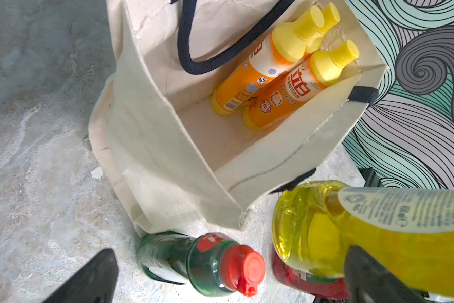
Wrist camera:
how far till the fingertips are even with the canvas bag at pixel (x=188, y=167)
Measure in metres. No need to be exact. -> approx. 0.06 m
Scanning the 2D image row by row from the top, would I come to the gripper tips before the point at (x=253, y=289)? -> yes
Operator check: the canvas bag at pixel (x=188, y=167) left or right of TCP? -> left
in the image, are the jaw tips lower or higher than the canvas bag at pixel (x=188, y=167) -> lower
